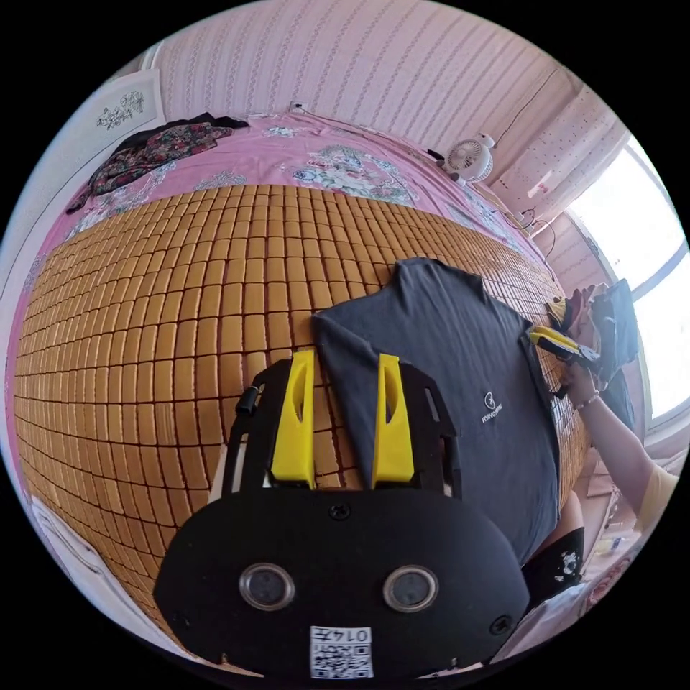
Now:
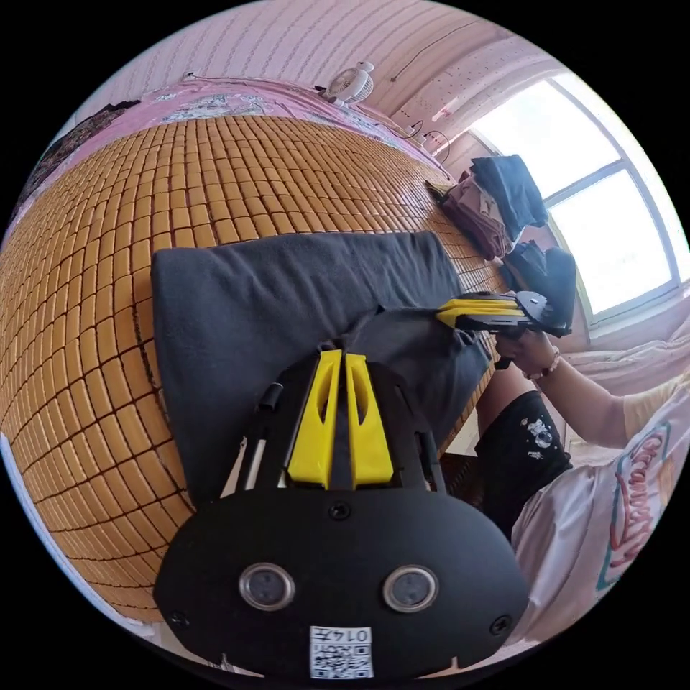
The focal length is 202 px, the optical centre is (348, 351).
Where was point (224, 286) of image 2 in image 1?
hidden
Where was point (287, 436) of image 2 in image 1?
on the gripper
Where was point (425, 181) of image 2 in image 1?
[545, 302]
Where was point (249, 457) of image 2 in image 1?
on the gripper
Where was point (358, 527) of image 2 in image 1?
on the gripper
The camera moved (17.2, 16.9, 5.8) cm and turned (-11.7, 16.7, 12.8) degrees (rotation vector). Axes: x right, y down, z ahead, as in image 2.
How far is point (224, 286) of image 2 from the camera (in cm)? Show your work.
In image 1: hidden, so can't triangulate
Depth by eye ≈ 14.5 cm
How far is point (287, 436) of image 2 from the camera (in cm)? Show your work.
In image 1: it moves with the camera, so can't triangulate
Depth by eye ≈ 7.0 cm
